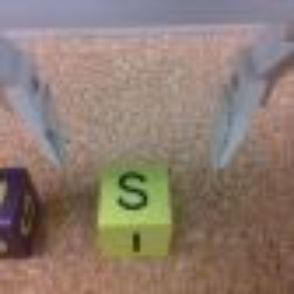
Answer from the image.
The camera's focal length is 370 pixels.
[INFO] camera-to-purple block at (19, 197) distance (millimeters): 175
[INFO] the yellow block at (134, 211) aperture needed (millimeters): 32
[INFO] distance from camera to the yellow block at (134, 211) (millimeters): 171
